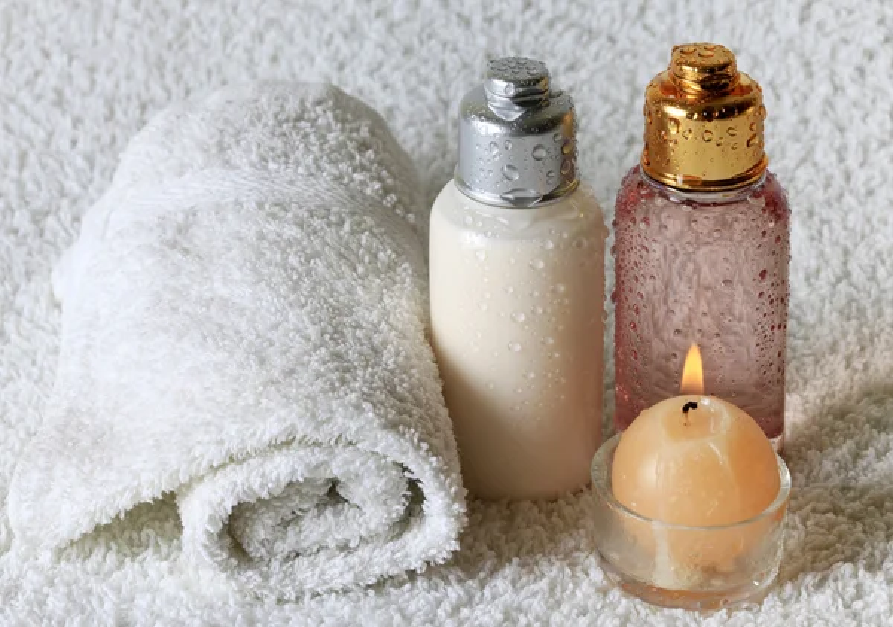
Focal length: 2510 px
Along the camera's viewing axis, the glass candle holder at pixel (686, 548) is 583 mm out.
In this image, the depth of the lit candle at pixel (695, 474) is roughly 579 mm.
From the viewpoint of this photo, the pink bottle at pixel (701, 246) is 627 mm away.
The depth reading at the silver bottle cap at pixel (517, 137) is 589 mm.
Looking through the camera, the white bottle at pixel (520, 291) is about 607 mm away.
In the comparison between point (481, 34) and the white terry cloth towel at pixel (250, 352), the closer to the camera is the white terry cloth towel at pixel (250, 352).
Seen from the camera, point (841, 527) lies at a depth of 616 mm.
